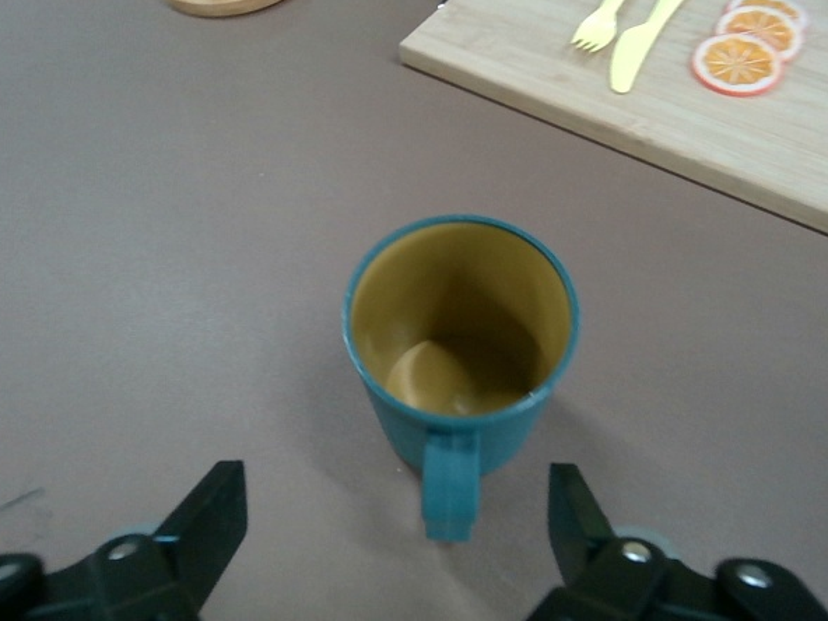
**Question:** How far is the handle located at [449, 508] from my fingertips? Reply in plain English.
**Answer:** Straight-line range from the fingertips to the handle located at [449, 508]: 2.0 cm.

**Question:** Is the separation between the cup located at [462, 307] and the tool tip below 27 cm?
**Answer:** yes

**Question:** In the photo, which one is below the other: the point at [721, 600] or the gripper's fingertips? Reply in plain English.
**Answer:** The point at [721, 600] appears below the gripper's fingertips in the photo.

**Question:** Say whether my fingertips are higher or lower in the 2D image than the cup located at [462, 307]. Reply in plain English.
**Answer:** In the 2D image, the fingertips appear lower than the cup located at [462, 307].

